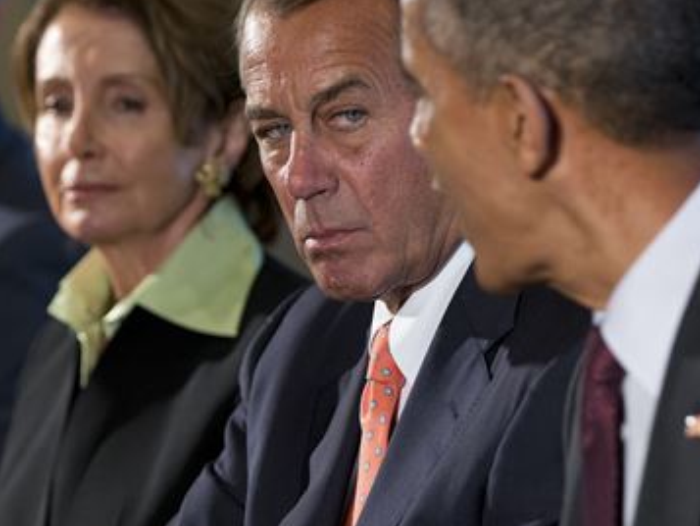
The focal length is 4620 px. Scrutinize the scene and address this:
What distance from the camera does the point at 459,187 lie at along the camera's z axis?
3.98m

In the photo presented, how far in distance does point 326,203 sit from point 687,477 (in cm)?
160

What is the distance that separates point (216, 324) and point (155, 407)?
0.49 ft

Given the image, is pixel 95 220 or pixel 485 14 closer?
pixel 485 14

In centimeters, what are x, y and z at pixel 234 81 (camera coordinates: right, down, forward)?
(-17, -27, 694)

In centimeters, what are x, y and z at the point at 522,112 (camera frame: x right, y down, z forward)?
(14, -12, 384)

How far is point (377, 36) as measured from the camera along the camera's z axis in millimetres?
5376

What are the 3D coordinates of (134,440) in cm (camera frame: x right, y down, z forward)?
(-31, 26, 668)

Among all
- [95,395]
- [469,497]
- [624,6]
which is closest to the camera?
[624,6]

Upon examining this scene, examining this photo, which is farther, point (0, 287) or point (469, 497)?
point (0, 287)

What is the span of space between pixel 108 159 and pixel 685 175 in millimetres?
3141

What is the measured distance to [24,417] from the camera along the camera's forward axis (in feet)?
23.5

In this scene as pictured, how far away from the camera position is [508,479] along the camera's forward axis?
481 cm

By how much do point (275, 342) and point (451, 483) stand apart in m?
1.03

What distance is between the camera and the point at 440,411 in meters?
5.07

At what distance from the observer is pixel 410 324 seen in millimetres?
5359

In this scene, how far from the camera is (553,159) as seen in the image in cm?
387

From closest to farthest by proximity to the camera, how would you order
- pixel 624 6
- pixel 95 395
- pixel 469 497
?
pixel 624 6
pixel 469 497
pixel 95 395

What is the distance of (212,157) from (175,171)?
0.23 ft

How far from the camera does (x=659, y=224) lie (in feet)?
12.8

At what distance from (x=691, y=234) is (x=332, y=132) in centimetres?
152

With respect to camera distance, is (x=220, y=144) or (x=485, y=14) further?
(x=220, y=144)

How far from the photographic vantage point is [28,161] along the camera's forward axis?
8.54m
